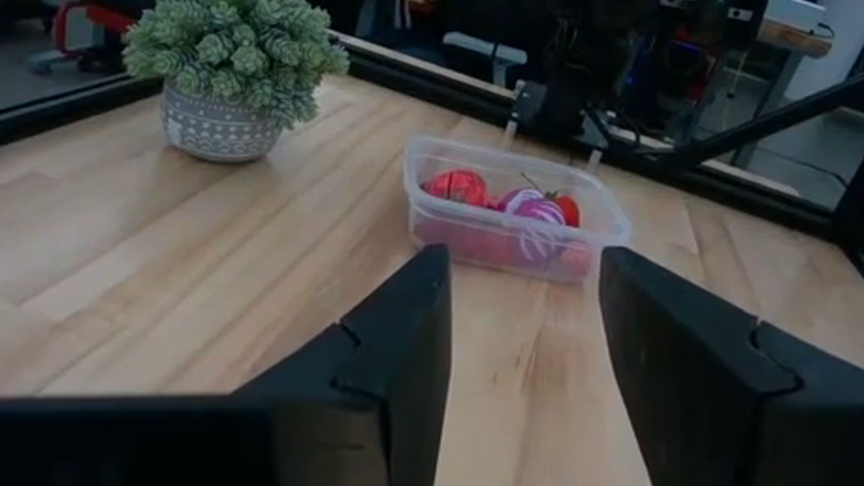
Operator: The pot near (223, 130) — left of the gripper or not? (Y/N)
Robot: Y
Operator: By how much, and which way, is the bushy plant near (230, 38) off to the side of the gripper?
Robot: Left 18.1 centimeters
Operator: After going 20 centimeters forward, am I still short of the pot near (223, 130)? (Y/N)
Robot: Y
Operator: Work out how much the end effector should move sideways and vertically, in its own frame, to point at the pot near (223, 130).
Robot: Left 19.6 centimeters, then down 6.9 centimeters
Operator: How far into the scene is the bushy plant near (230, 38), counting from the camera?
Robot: Approx. 42.6 centimeters
